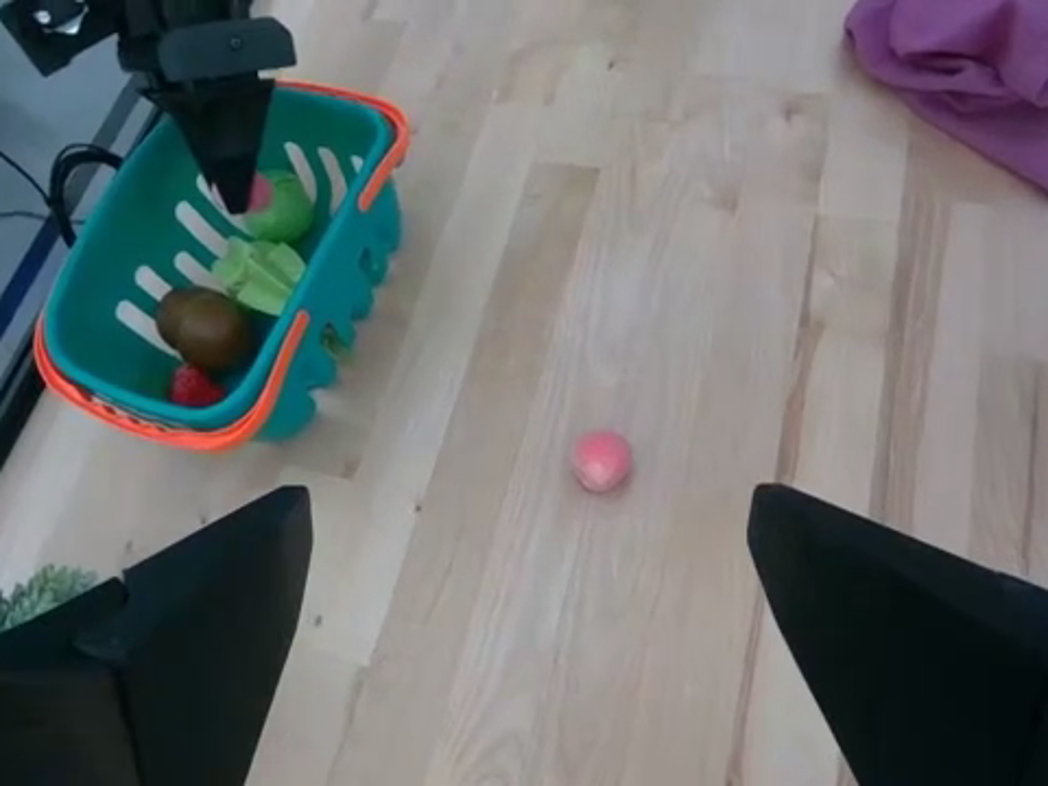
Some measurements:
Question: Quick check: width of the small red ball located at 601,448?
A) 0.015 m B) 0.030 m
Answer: B)

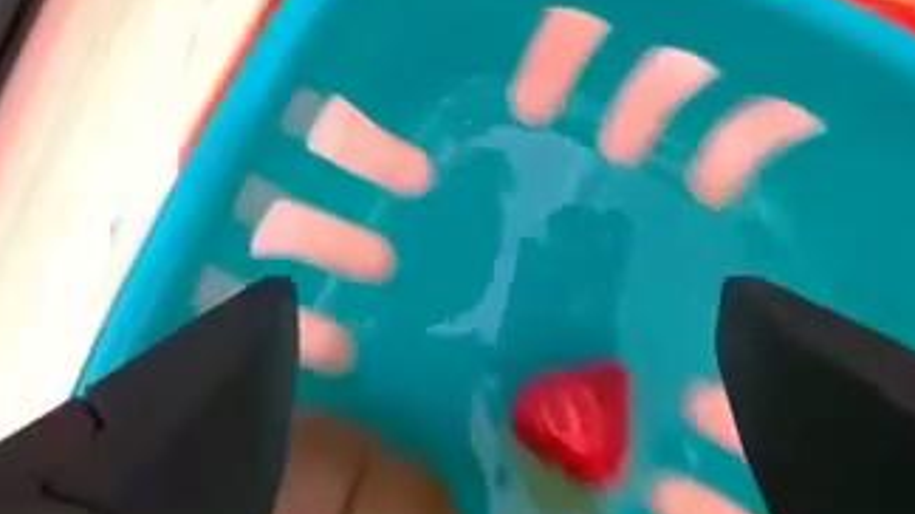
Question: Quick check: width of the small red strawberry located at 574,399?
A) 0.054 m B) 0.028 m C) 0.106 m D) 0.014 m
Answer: B)

